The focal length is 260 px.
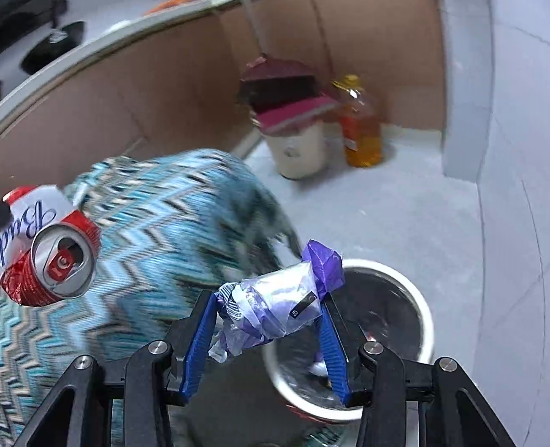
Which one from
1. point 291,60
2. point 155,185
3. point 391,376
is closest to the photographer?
point 391,376

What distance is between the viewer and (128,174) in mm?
388

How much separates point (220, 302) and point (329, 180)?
912mm

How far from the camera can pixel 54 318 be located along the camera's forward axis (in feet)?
0.700

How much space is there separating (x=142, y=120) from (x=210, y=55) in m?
0.441

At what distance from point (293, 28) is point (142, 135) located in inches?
27.75

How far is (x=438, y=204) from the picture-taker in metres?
0.747

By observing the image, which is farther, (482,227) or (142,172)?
(482,227)

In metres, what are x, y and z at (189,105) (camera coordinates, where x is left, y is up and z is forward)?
(0.328, 0.463, 0.904)

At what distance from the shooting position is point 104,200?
1.203ft

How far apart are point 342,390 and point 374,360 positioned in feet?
0.044

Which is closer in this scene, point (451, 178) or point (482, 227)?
point (482, 227)

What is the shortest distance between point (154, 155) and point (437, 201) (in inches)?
38.72

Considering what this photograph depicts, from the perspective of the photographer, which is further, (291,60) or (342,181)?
(342,181)

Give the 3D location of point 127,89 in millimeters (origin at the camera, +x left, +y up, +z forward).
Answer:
(471, 441, 663)

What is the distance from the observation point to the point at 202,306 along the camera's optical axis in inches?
4.03

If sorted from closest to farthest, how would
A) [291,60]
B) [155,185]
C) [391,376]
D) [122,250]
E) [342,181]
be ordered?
1. [391,376]
2. [122,250]
3. [155,185]
4. [291,60]
5. [342,181]

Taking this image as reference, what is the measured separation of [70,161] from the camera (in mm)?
560

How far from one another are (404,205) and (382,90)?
47.7cm

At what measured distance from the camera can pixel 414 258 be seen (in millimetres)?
654

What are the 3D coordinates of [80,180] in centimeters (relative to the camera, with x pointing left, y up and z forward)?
(42.6, 9.9, 45.1)

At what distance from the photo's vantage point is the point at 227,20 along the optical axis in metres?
0.882

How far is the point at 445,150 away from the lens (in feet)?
2.562
